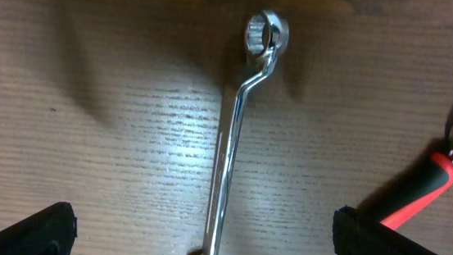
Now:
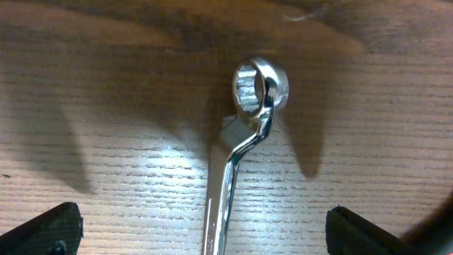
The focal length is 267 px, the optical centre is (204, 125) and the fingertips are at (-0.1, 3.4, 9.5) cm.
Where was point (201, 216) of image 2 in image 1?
[212, 156]
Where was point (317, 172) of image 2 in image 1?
[311, 120]
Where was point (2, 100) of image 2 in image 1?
[56, 42]
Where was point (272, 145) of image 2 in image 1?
[274, 92]
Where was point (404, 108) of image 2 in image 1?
[386, 65]
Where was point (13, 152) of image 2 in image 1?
[61, 88]
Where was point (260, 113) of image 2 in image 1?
[264, 54]
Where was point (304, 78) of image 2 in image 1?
[302, 33]
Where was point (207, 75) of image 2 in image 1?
[224, 27]
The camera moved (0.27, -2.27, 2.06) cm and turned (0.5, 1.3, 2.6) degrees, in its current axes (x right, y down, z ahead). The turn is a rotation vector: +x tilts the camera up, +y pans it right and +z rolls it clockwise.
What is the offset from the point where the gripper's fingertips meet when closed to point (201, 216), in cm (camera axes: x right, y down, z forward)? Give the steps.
Match in image 1: (212, 156)
Lens distortion: small
Without the rotation = (212, 156) rotated by (-0.5, -1.3, -2.6) degrees = (207, 158)
Disparity in y = 158 − 216 = -58 px
Pixels from centre = 158 − 125 = 33 px
Depth = (focal length × move down − pixels from centre × move ahead) ÷ disparity = (267 × (-2.27) − 33 × 2.06) ÷ (-58) = (-606.09 − 67.98) ÷ (-58) = -674.07 ÷ (-58) = 11.6 cm
Right of the camera = (x − centre x) × depth ÷ focal length = (201 − 204) × 11.6 ÷ 267 = -0.1 cm
Down from the camera = (y − centre y) × depth ÷ focal length = (216 − 125) × 11.6 ÷ 267 = 4.0 cm
From the fingertips = (right, down, depth) − fingertips = (-0.1, 4.0, 11.6) − (-0.1, 3.4, 9.5) = (0.0, 0.6, 2.1) cm
Is that point where the fingertips would close? no
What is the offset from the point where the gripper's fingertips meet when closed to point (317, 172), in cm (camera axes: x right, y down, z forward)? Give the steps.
Match in image 1: (311, 120)
Lens distortion: small
Without the rotation = (311, 120) rotated by (-0.5, -1.3, -2.6) degrees = (304, 118)
Disparity in y = 118 − 172 = -54 px
Pixels from centre = 118 − 125 = -7 px
Depth = (focal length × move down − pixels from centre × move ahead) ÷ disparity = (267 × (-2.27) − (-7) × 2.06) ÷ (-54) = (-606.09 − (-14.42)) ÷ (-54) = -591.67 ÷ (-54) = 11.0 cm
Right of the camera = (x − centre x) × depth ÷ focal length = (317 − 204) × 11.0 ÷ 267 = 4.7 cm
Down from the camera = (y − centre y) × depth ÷ focal length = (172 − 125) × 11.0 ÷ 267 = 1.9 cm
From the fingertips = (right, down, depth) − fingertips = (4.7, 1.9, 11.0) − (-0.1, 3.4, 9.5) = (4.8, -1.5, 1.5) cm
Is that point where the fingertips would close? no
